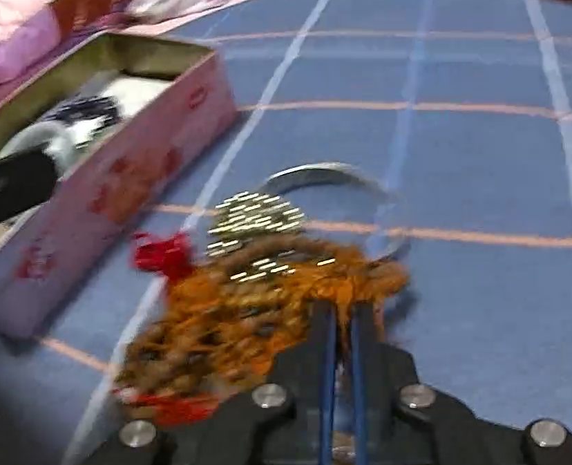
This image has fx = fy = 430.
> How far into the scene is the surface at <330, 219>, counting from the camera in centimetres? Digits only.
18.9
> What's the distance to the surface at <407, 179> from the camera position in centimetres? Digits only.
19.3
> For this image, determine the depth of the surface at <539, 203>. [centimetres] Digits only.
16.4
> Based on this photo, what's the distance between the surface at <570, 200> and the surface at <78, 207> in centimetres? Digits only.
23.1
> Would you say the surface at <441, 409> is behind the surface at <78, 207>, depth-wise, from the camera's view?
no
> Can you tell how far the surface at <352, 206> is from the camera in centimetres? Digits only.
19.2
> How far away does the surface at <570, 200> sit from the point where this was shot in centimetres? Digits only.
16.0
